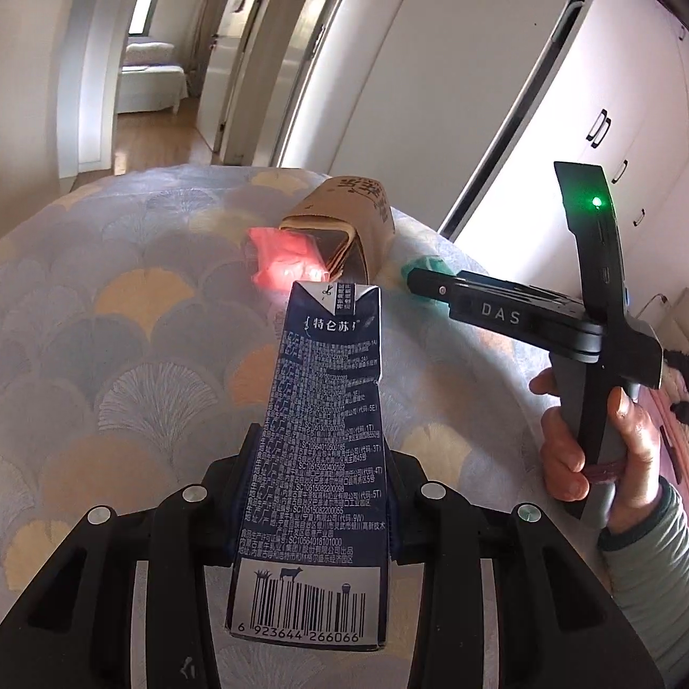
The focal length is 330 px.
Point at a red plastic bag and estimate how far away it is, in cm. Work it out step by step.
Location: (288, 257)
Opposite edges: (258, 261), (321, 256)
Apparent span = sqrt((321 - 258)^2 + (261 - 256)^2) = 63 px
True span: about 3.8 cm
Distance = focal length * true span / apparent span = 330 * 3.8 / 63 = 19.9 cm
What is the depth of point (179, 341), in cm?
16.0
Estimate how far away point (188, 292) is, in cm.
17.9
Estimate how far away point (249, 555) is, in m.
0.065
